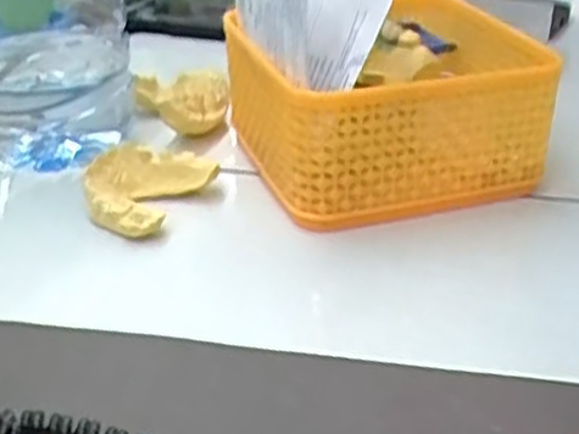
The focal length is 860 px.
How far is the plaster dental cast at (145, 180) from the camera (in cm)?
38.7
